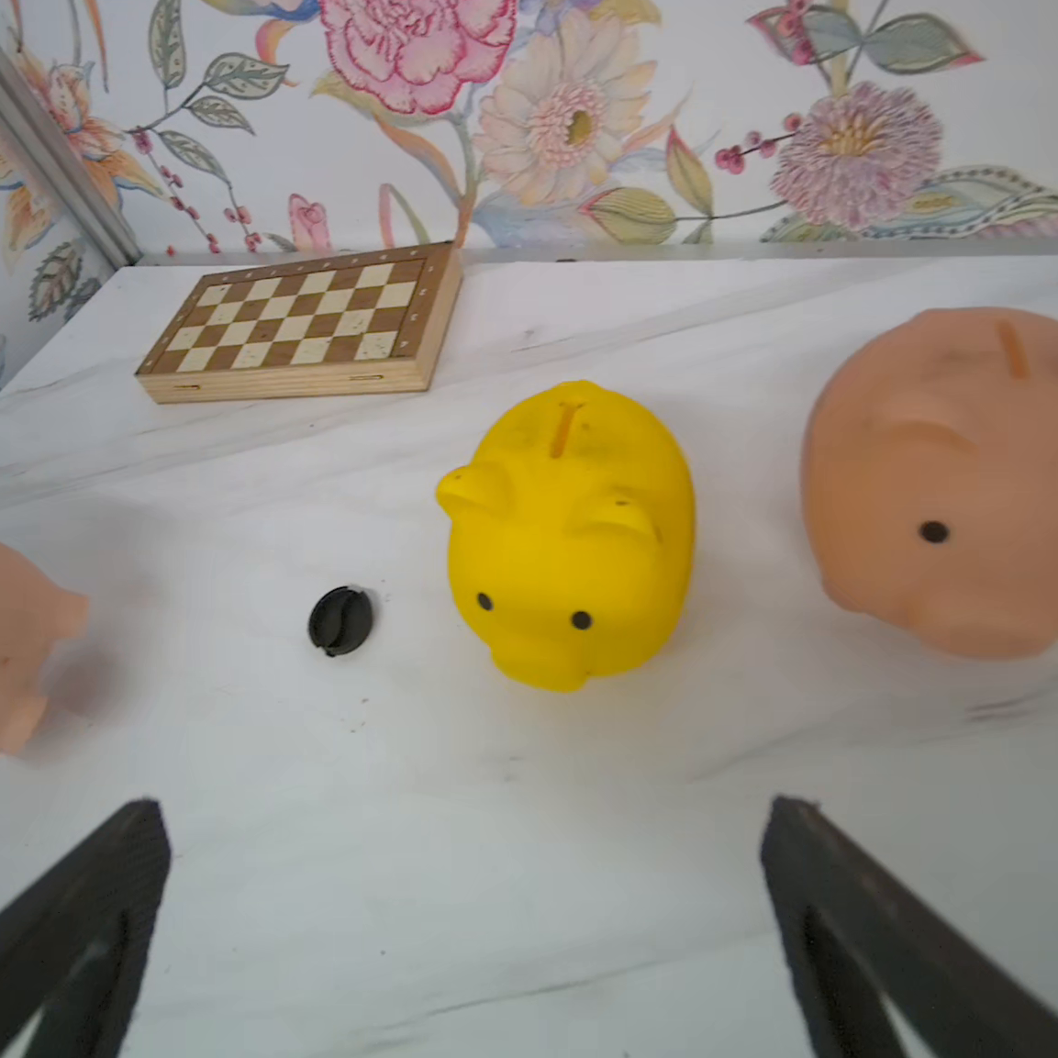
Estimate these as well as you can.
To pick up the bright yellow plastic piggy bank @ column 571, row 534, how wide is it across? 9.8 cm, roughly.
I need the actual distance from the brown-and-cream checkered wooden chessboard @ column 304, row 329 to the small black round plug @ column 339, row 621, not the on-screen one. roughly 22.3 cm
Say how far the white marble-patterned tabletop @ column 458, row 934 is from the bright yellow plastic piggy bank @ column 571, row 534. That's roughly 15.3 cm.
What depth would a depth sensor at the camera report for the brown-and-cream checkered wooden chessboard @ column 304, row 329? About 45.6 cm from the camera.
